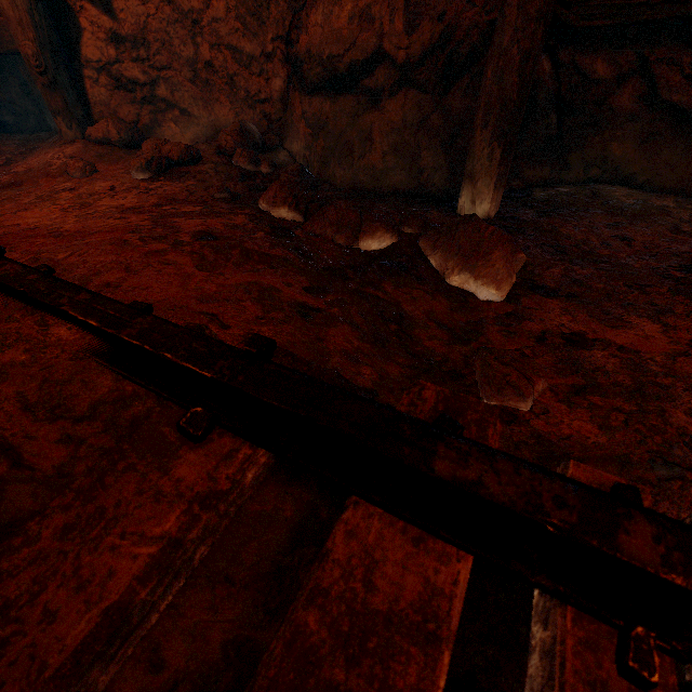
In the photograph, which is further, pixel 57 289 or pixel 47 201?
pixel 47 201

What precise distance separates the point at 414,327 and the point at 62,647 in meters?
1.11

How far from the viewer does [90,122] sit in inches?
125

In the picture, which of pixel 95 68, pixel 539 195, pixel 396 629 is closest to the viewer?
pixel 396 629

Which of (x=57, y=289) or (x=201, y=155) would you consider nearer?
(x=57, y=289)

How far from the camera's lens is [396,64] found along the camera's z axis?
216 centimetres

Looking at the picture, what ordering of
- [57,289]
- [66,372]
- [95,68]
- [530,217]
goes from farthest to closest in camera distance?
[95,68], [530,217], [57,289], [66,372]

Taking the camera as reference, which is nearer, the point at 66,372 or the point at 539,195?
the point at 66,372

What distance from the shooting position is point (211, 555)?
0.59 meters

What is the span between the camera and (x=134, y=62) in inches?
121

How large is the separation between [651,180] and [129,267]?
2.80 meters

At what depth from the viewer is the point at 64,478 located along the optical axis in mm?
606

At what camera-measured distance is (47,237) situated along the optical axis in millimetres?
1388

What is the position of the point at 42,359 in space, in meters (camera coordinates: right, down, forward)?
(-0.69, 0.03, 0.78)

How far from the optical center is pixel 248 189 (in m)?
2.48

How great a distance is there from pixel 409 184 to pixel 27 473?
2409mm

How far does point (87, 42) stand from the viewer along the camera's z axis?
2934 mm

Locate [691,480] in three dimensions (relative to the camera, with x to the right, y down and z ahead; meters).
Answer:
(0.74, 0.29, 0.74)

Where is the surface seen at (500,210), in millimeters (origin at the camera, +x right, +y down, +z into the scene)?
(897, -790, 2014)

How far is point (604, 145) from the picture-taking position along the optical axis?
82.0 inches

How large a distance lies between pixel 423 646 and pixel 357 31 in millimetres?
2971

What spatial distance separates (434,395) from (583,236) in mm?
1571

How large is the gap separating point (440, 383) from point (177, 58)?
375cm
